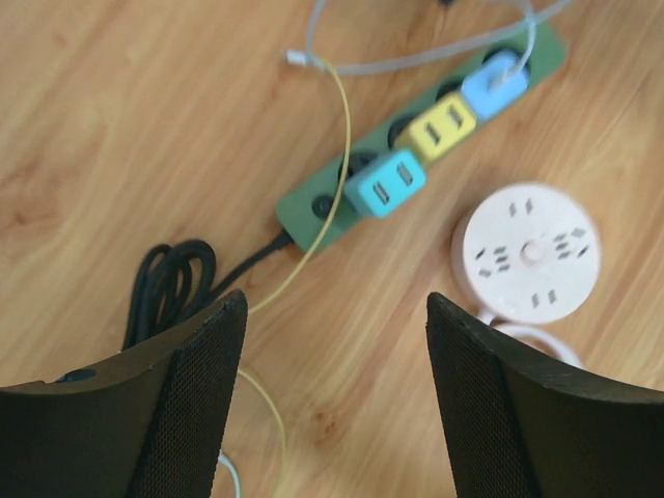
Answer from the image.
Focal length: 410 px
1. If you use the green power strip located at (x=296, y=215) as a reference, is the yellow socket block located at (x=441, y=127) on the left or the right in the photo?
Right.
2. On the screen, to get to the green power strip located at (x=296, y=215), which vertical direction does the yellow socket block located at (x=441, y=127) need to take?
Down.
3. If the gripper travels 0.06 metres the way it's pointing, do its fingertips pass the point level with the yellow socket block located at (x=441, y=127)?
No.
